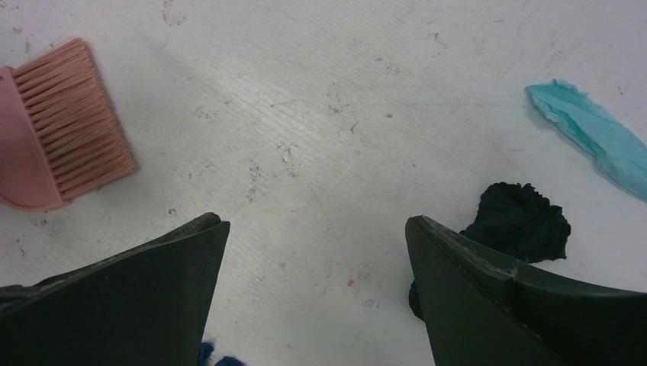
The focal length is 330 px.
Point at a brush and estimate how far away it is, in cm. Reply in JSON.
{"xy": [65, 155], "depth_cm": 26.4}
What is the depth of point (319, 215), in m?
0.254
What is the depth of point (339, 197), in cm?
25.4
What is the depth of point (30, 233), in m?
0.262
